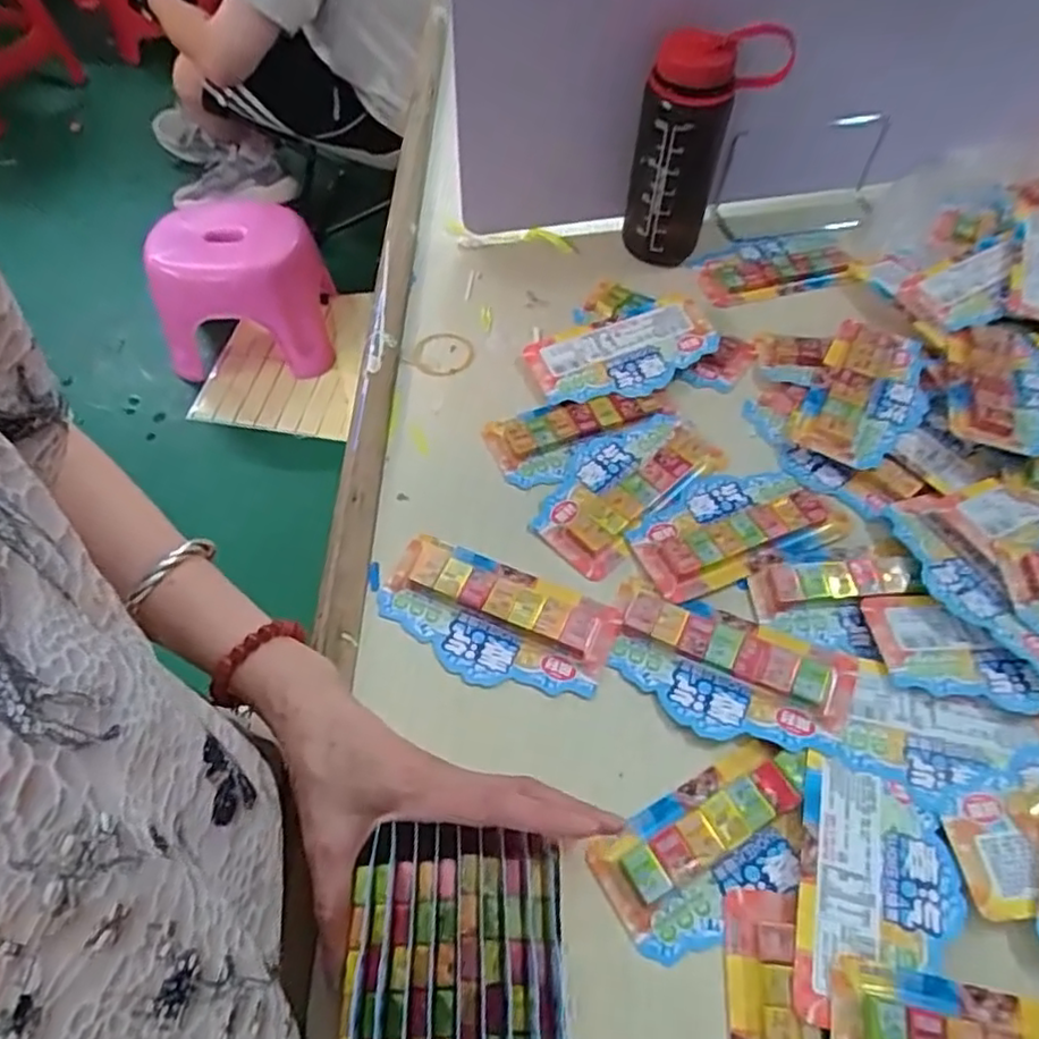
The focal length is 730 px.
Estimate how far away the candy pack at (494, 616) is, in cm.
44.7
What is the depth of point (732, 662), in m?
0.421
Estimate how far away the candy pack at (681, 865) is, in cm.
37.8
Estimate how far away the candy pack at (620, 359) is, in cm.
56.7
